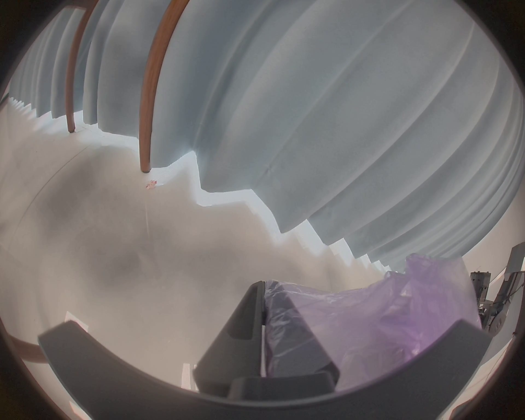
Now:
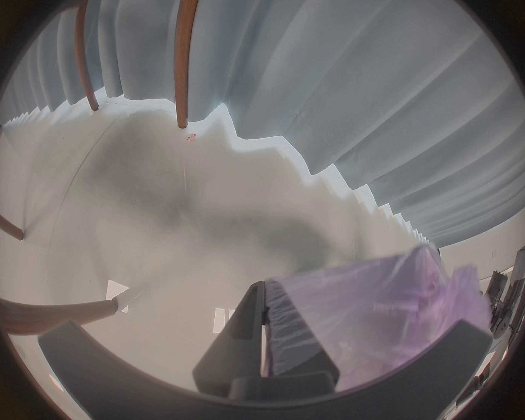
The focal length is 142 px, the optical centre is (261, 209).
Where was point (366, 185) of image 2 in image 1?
[342, 239]
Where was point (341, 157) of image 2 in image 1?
[314, 213]
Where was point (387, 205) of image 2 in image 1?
[365, 255]
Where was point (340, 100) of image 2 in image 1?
[312, 153]
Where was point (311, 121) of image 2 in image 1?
[282, 176]
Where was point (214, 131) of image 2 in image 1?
[177, 181]
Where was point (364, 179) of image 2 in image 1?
[340, 233]
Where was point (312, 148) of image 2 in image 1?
[282, 204]
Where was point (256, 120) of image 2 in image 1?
[221, 172]
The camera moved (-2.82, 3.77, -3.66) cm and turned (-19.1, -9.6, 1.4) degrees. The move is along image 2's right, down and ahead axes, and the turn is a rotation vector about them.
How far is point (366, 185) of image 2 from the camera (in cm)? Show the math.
Same point in image 1: (342, 239)
Lens distortion: too large to triangulate
Depth ≈ 50.9 cm
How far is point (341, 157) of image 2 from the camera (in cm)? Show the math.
Same point in image 1: (314, 213)
Lens distortion: too large to triangulate
Depth ≈ 39.9 cm
